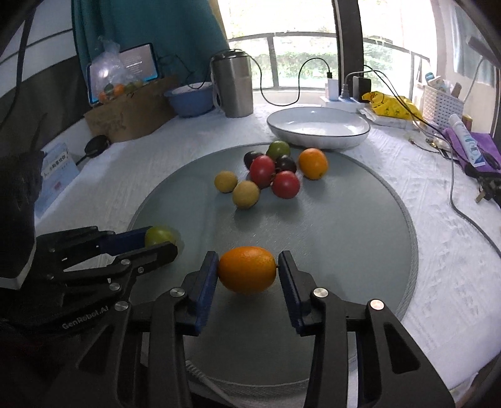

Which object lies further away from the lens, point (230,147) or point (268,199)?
Of the pair point (230,147) and point (268,199), the one farther out is point (230,147).

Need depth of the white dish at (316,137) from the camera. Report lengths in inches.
The picture puts the white dish at (316,137) at a depth of 9.0 inches.

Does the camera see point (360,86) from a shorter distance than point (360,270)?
No.

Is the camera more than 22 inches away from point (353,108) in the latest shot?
No.

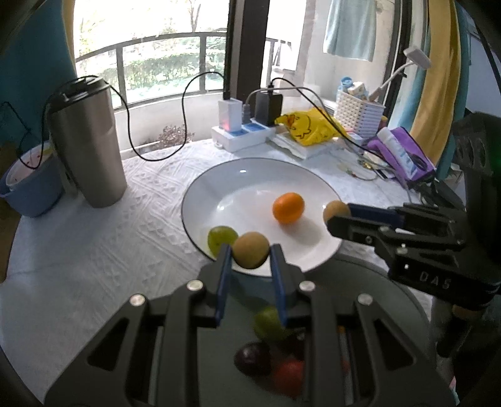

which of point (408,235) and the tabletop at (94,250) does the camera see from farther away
Checking point (408,235) against the tabletop at (94,250), the farther from the camera turns out to be the tabletop at (94,250).

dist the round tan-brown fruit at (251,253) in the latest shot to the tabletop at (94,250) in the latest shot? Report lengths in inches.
The Euclidean distance from the round tan-brown fruit at (251,253) in the latest shot to the tabletop at (94,250) in the latest shot measures 7.4 inches.

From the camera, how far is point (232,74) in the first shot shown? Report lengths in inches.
The camera's distance to point (232,74) in the first shot shown comes out to 13.9 inches.

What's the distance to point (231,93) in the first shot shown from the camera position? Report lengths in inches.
Seen from the camera, point (231,93) in the first shot shown lies at a depth of 15.3 inches.

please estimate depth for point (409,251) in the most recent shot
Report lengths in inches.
The depth at point (409,251) in the most recent shot is 2.9 inches.

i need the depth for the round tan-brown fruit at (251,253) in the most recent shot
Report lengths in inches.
From where the picture was taken, the round tan-brown fruit at (251,253) in the most recent shot is about 4.4 inches away.

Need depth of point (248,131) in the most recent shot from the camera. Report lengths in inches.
The camera is separated from point (248,131) in the most recent shot by 13.3 inches.

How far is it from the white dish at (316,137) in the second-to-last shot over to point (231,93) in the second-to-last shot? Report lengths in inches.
The distance separating the white dish at (316,137) in the second-to-last shot and point (231,93) in the second-to-last shot is roughly 10.4 inches.

